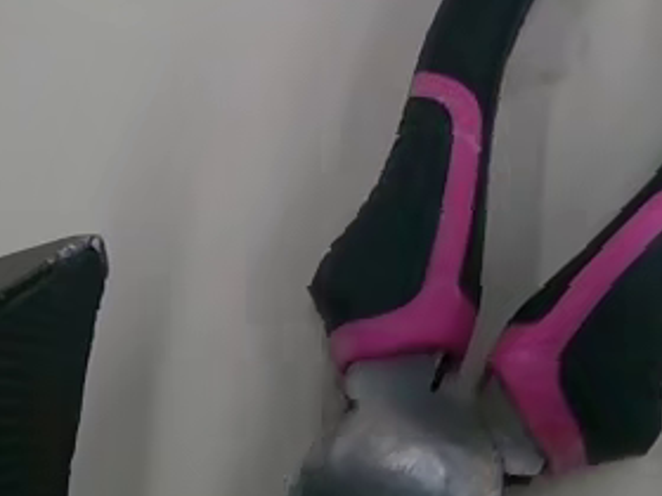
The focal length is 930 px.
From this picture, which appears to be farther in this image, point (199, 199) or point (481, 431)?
point (199, 199)

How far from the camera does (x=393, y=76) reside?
0.518 ft

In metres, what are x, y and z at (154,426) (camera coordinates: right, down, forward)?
(-0.027, 0.027, 0.143)

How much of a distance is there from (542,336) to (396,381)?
2.0 centimetres

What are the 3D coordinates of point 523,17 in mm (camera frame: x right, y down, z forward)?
(30, -36, 144)

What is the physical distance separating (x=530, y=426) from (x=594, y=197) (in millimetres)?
43

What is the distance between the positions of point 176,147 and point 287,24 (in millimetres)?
30

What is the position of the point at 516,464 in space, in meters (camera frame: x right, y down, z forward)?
(0.024, 0.027, 0.121)

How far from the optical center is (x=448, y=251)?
0.124 m

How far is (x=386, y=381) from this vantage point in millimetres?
120

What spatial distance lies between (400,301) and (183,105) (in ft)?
0.198

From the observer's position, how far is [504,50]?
0.141 m

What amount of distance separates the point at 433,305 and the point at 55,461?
53mm

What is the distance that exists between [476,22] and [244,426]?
7.0 centimetres

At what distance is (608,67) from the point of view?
6.03 inches

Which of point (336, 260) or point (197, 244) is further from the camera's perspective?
point (197, 244)

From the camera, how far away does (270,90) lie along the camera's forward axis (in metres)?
0.160

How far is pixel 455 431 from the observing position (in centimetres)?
11.6

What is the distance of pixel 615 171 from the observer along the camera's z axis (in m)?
0.146

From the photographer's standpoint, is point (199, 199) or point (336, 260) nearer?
point (336, 260)

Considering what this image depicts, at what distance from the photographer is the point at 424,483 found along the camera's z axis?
0.112 meters
